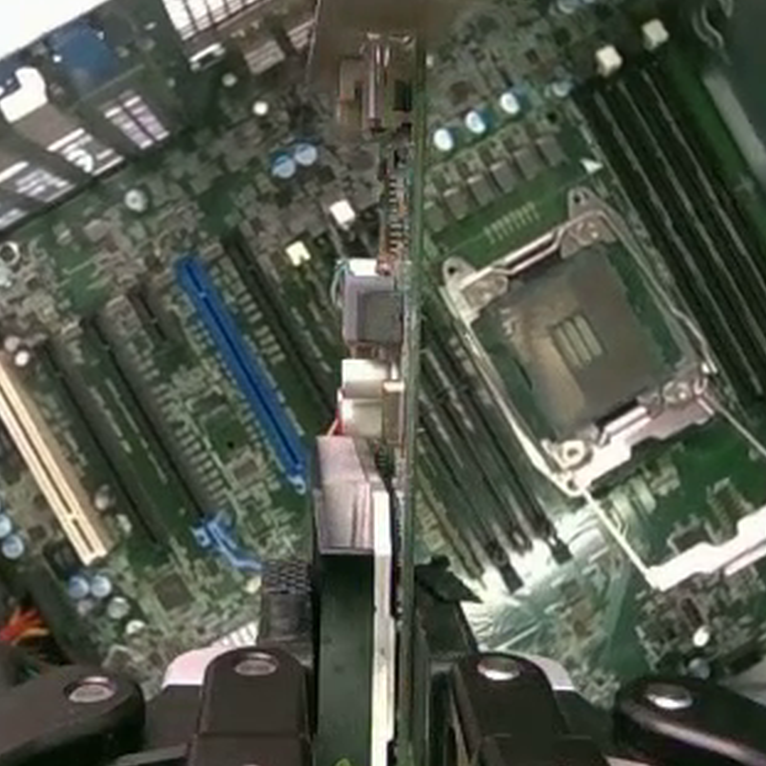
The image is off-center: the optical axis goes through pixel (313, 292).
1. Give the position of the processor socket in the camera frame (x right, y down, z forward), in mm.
(102, 20, 371)
